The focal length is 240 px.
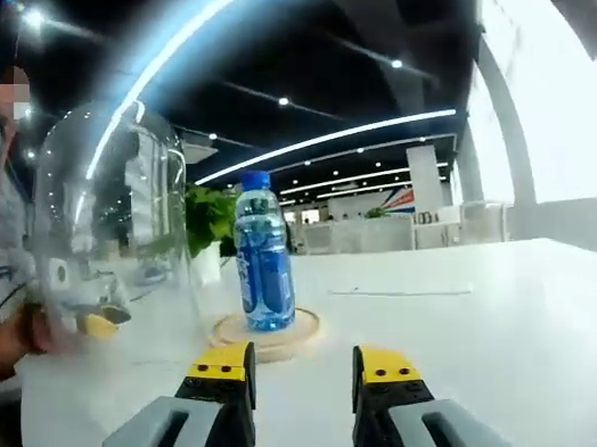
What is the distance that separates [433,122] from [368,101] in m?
1.49

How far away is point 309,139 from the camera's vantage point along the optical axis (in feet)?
13.94

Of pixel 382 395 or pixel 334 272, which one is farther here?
pixel 334 272

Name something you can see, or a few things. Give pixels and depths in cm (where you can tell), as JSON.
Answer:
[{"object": "desk", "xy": [500, 313], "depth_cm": 22.1}, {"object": "Mizone bottle", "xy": [262, 254], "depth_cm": 28.7}, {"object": "potted plant", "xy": [202, 222], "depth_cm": 63.4}, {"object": "glass cover", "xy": [114, 228]}]

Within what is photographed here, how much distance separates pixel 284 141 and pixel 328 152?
959mm

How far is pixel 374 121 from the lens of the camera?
3.75 metres

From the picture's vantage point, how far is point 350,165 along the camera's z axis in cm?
498.6

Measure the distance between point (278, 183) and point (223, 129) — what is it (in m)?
1.92

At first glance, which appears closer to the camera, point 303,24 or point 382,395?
point 382,395

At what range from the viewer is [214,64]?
225.4 cm

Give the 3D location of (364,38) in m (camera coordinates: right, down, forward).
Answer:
(0.710, -2.084, 2.017)

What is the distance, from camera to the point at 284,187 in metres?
5.26

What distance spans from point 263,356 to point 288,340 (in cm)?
3.6

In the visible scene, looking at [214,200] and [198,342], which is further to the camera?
[214,200]

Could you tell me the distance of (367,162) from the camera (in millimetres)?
5013

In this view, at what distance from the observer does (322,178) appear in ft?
16.77

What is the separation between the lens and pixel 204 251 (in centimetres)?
68.7

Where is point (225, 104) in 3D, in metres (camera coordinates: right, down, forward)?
(-1.073, -1.739, 3.069)
